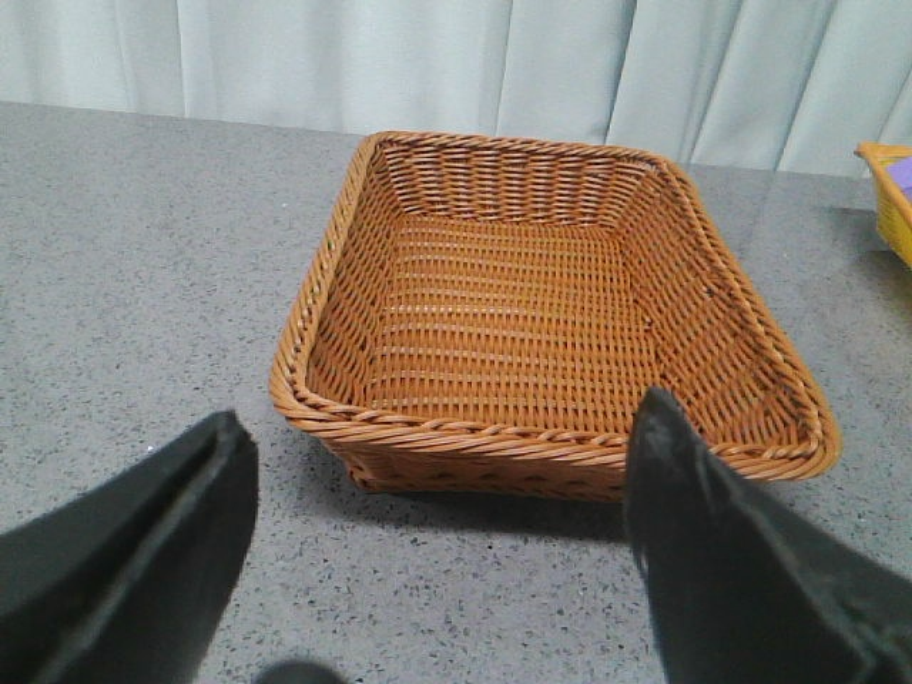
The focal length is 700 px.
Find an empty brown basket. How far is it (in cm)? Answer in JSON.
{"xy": [542, 305], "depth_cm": 45.8}
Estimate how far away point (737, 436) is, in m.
0.337
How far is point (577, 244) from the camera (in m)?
0.532
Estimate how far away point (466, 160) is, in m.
0.547
